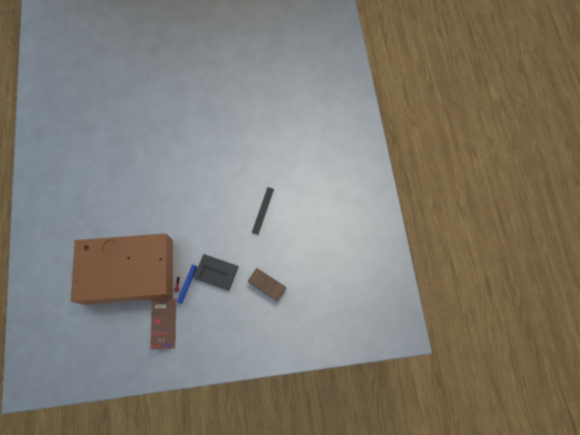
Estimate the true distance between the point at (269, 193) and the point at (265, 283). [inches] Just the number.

9.1

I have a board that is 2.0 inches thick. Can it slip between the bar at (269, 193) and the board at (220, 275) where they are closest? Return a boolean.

true

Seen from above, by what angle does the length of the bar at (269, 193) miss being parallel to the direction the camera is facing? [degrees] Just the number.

20

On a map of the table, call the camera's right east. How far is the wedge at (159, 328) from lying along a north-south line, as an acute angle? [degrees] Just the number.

1

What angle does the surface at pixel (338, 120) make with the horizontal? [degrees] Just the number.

0

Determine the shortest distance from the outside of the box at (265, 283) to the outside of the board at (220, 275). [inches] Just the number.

1.4

